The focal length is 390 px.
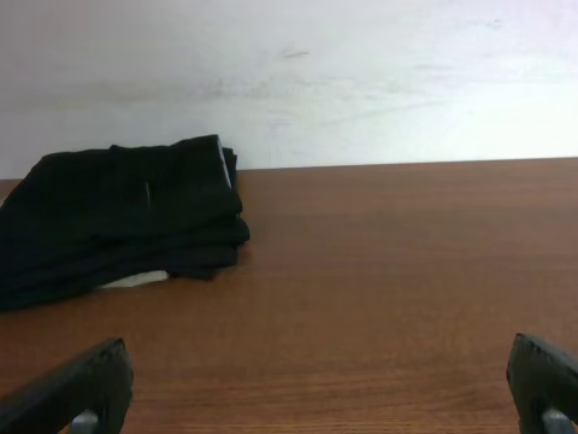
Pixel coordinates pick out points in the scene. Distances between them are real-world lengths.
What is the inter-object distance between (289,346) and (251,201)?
10.45 inches

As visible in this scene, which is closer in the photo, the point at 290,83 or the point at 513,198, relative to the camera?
the point at 513,198

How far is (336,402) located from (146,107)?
51.2 cm

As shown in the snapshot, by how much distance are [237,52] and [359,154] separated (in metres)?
0.233

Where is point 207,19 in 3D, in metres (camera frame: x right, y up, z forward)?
(-0.109, 0.267, 0.539)

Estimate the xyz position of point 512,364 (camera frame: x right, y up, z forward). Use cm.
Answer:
(5.4, -3.6, 9.0)

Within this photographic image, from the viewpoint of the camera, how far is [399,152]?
1.990ft

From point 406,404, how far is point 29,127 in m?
0.674

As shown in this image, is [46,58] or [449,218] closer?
[449,218]

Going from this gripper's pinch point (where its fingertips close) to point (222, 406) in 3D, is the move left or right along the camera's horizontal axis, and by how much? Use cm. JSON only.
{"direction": "left", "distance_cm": 5.4}

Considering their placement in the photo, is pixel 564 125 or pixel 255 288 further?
pixel 564 125

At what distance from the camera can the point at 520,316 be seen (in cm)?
31.7

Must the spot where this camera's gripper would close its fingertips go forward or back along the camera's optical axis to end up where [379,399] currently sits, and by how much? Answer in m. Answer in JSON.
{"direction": "forward", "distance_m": 0.173}

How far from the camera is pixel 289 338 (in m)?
0.325

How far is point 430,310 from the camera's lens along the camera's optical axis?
335mm

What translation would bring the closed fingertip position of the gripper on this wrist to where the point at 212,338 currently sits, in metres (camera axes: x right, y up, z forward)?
(-0.071, -0.068, 0.240)

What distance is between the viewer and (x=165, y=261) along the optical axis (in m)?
0.402

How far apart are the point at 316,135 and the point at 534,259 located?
0.352 m

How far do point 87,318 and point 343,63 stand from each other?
0.443 m

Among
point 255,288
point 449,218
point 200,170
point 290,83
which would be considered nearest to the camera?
point 255,288

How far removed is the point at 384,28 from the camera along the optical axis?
520mm

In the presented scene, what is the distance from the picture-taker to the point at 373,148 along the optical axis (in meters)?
0.607

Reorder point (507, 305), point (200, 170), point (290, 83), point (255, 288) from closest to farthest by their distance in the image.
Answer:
point (507, 305)
point (255, 288)
point (200, 170)
point (290, 83)

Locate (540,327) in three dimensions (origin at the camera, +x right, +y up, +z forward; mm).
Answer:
(208, -91, 305)

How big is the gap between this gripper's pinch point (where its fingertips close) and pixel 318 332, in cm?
24.3

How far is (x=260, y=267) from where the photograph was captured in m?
0.414

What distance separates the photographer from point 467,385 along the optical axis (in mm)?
268
